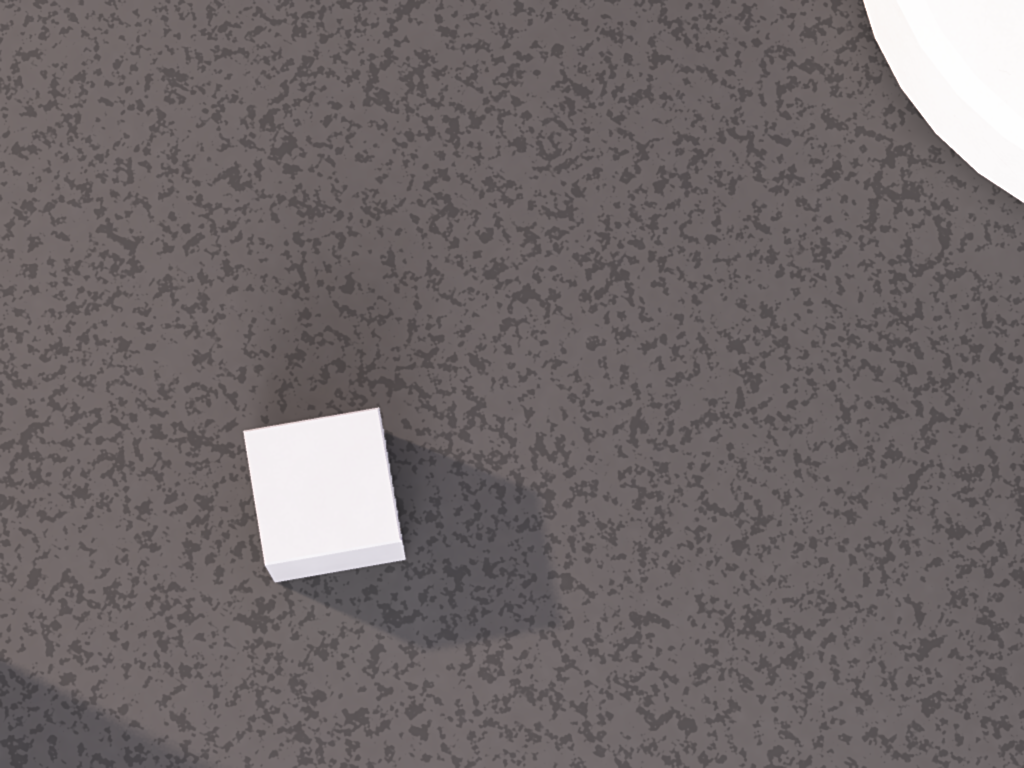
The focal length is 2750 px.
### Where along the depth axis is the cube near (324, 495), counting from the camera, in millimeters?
540 mm

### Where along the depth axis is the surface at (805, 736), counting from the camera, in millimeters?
559 mm

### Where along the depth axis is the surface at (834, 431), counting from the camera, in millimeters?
571 mm

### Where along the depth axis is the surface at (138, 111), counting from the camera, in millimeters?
583 mm

